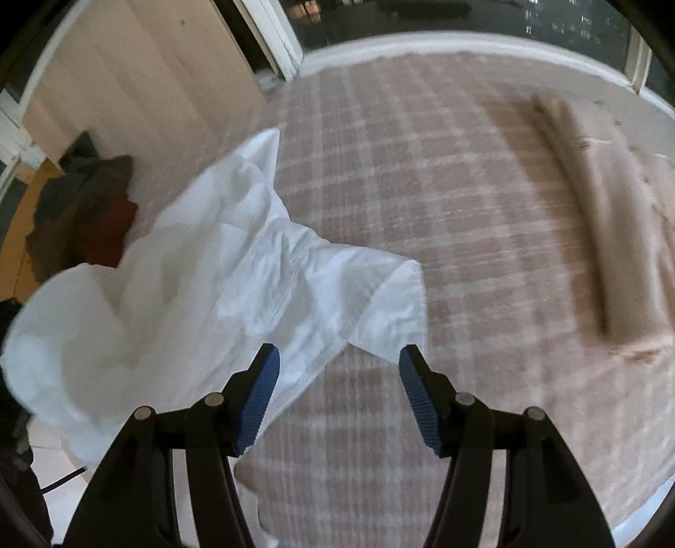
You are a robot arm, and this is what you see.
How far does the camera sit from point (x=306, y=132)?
28.0 centimeters from the camera.
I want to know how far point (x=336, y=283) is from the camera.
Somewhere near 19.5 centimeters.
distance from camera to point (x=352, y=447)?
Point (x=352, y=447) sits about 15.3 centimeters away.
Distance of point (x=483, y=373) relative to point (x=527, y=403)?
About 4.3 centimeters apart.
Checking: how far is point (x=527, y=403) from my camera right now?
12.8 centimeters or so.
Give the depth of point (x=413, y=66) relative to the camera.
That's 28.9 centimeters.
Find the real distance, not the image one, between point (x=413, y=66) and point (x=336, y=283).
Best guess: 36.5 centimeters.
